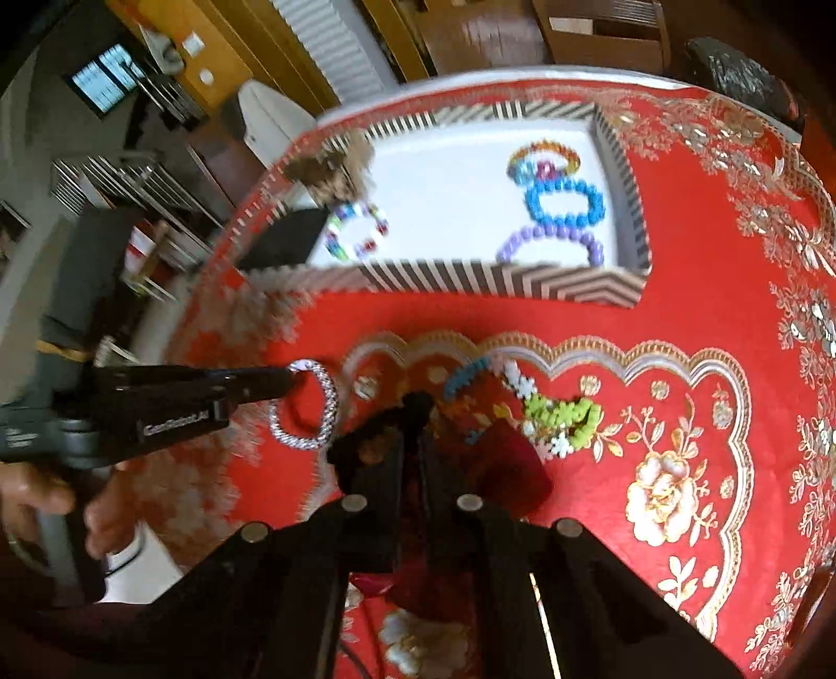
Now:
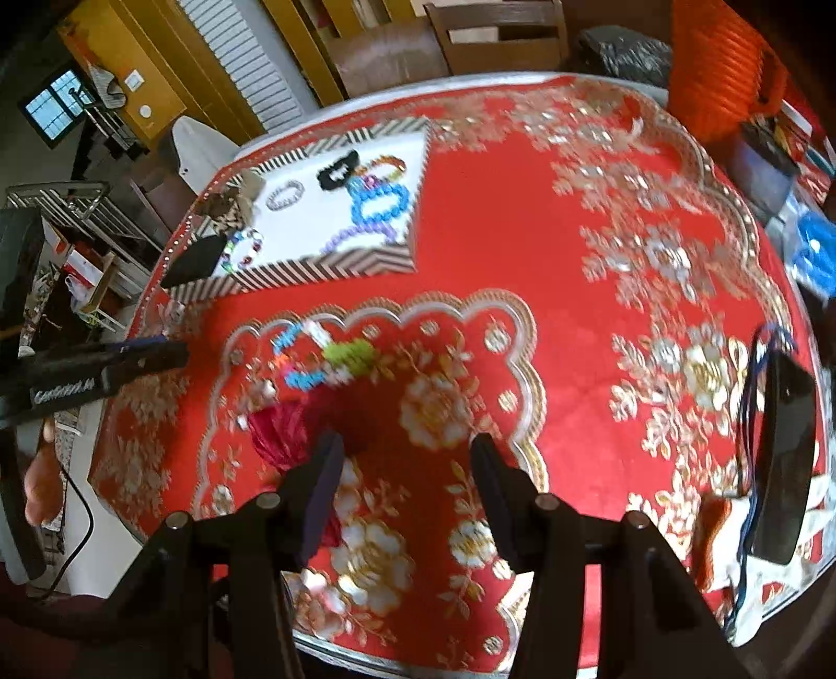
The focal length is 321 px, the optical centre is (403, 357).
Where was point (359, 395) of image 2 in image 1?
[578, 473]
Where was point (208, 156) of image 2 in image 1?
[279, 125]
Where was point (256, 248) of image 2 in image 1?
[383, 231]
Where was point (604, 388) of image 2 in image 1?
[788, 471]
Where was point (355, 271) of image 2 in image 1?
[561, 293]
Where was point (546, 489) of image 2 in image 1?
[735, 573]
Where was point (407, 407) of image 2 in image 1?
[636, 493]
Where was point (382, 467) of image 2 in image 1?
hidden
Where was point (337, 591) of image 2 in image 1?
out of view
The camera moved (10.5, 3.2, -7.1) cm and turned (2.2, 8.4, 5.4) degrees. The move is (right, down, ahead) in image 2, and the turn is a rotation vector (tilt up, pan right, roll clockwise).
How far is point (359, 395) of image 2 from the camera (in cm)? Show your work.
Same point in image 1: (578, 473)
Lens distortion: too large to triangulate
Depth ≈ 22.0 cm
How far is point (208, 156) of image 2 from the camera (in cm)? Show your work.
Same point in image 1: (279, 125)
Lens distortion: too large to triangulate
Depth ≈ 75.5 cm
